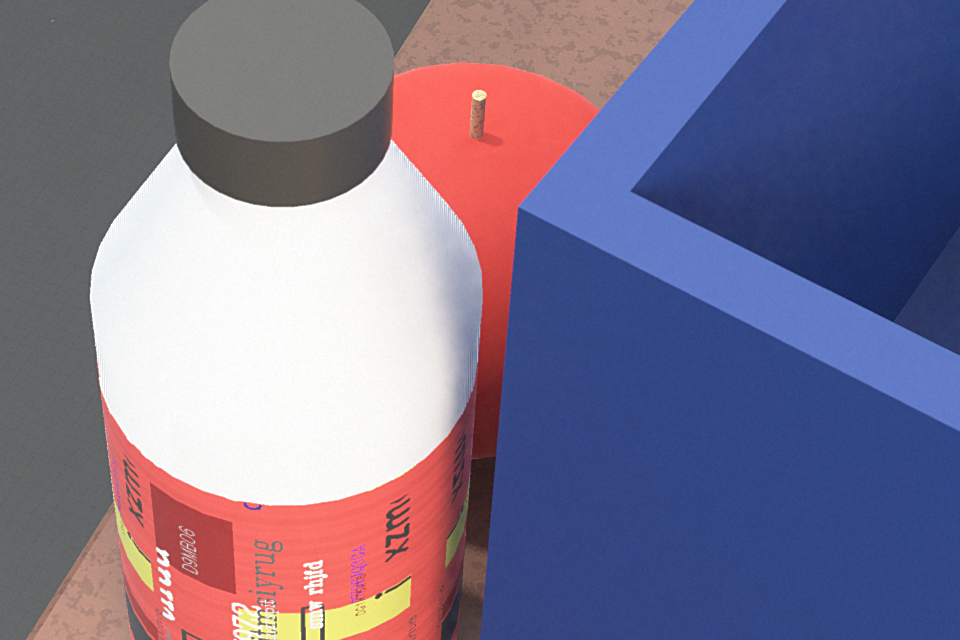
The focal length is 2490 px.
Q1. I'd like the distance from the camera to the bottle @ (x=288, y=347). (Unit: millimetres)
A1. 346 mm

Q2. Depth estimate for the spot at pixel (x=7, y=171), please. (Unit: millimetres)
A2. 1604 mm

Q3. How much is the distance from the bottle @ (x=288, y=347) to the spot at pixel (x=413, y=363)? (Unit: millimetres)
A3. 20 mm

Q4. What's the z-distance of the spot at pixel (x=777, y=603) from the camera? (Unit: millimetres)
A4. 326 mm

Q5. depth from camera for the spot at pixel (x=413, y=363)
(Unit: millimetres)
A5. 355 mm

